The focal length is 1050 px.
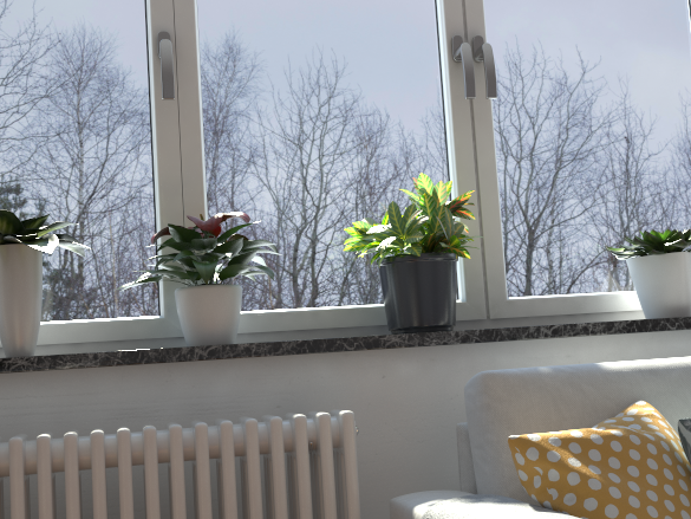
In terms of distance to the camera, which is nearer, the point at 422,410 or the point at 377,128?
the point at 422,410

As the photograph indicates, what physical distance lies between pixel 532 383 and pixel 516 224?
2.45 ft

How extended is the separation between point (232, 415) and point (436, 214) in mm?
665

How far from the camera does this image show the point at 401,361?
2391 millimetres

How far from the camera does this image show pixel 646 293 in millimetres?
2628

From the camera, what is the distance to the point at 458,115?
2722 mm

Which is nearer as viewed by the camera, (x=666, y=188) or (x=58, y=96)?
(x=58, y=96)

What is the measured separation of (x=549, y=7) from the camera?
2.86m

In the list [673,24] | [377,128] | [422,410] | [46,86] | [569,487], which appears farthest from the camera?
[673,24]

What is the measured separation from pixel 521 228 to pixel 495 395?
2.56 feet

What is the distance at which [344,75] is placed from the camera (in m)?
2.71

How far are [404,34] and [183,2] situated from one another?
579 mm

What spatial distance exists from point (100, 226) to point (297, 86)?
60 centimetres

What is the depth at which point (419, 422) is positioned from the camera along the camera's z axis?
238cm

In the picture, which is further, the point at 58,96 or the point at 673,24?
the point at 673,24

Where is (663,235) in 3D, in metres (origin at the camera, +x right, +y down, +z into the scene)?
(0.81, -0.06, 2.63)

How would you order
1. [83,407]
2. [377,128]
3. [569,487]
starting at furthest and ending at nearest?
[377,128] > [83,407] > [569,487]

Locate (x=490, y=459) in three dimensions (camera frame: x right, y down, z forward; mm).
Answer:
(288, 396, 2072)

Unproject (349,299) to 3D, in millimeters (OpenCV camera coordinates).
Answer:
(9, 101, 2644)

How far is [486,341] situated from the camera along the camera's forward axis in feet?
7.90

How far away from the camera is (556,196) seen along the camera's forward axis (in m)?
2.80

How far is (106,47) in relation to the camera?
8.48ft

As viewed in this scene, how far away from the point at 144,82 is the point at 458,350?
39.9 inches
